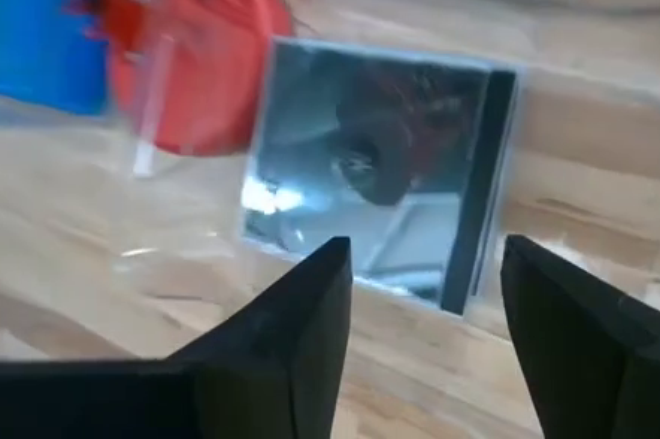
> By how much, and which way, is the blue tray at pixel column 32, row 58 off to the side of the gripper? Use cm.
27.3 cm left
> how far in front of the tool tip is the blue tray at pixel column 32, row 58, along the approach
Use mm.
269 mm
